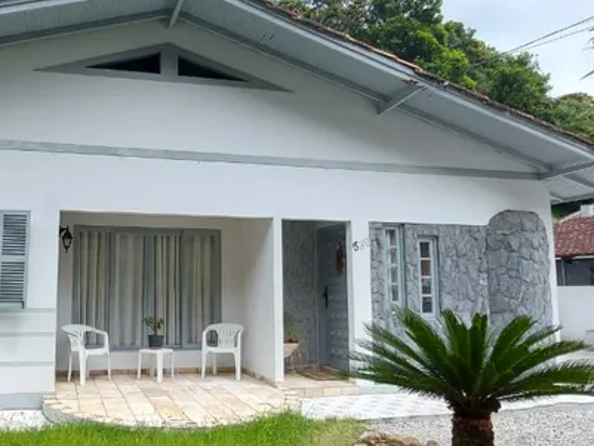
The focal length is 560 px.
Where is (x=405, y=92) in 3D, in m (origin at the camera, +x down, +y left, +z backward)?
(-1.78, -1.38, -8.17)

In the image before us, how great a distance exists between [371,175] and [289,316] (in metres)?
2.78

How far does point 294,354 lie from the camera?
935 centimetres

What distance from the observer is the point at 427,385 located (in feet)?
13.3

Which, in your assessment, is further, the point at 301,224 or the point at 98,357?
the point at 301,224

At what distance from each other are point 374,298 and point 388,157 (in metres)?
2.06

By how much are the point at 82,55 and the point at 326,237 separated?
4897mm

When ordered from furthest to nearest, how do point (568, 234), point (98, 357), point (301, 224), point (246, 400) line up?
point (568, 234)
point (301, 224)
point (98, 357)
point (246, 400)

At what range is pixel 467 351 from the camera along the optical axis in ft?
12.8

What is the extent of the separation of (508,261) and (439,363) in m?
5.90

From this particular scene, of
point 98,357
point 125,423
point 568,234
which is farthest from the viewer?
point 568,234

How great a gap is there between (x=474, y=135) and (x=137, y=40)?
5188mm

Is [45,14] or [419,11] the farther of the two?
[419,11]

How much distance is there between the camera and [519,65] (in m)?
26.4

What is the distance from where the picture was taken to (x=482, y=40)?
93.2 ft

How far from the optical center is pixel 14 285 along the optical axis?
6213 mm

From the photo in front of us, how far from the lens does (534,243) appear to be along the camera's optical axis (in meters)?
9.47

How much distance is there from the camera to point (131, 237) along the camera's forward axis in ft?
29.2

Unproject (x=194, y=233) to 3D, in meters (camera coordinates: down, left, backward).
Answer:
(0.17, 1.75, -9.26)

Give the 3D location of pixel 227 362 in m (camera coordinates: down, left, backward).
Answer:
(2.28, 1.18, -9.12)

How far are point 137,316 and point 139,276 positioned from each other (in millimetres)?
658

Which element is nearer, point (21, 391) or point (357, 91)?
point (21, 391)

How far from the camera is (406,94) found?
321 inches
